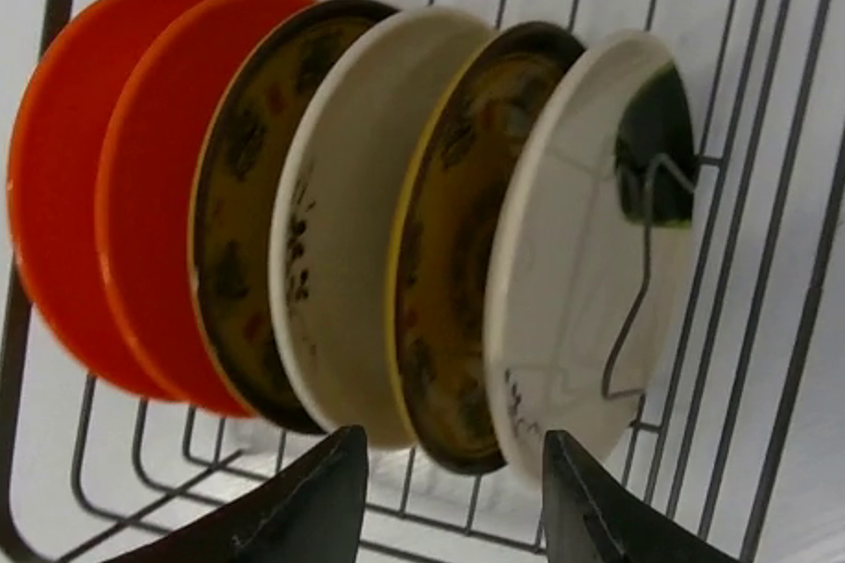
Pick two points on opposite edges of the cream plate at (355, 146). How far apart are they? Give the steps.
Real size ≈ 12.7 cm
Edges: (323, 428), (403, 13)
Size in the image = √((403 − 323)² + (428 − 13)²) = 423 px
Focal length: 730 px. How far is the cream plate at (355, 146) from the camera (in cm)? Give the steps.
Distance from the camera = focal length × real size ÷ size in the image = 730 × 12.7 ÷ 423 = 21.9 cm
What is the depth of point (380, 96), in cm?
21.6
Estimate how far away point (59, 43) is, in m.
0.203
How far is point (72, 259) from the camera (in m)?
0.209
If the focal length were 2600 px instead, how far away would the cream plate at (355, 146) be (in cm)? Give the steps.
Distance from the camera = focal length × real size ÷ size in the image = 2600 × 12.7 ÷ 423 = 78.1 cm
